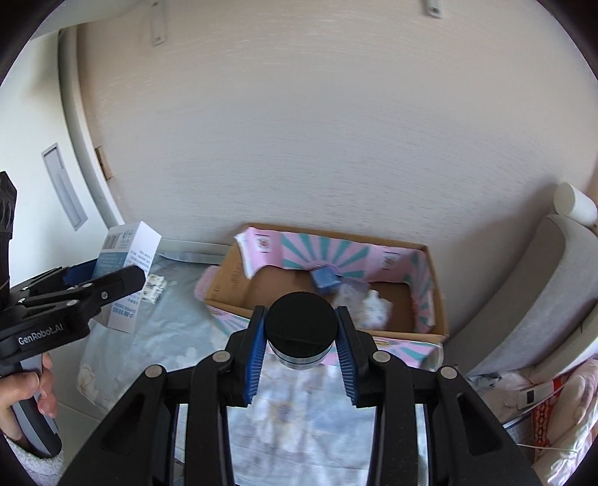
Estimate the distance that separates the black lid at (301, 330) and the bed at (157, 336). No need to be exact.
39 centimetres

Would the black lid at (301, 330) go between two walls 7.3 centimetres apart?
Yes

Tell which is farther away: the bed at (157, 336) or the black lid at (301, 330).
The bed

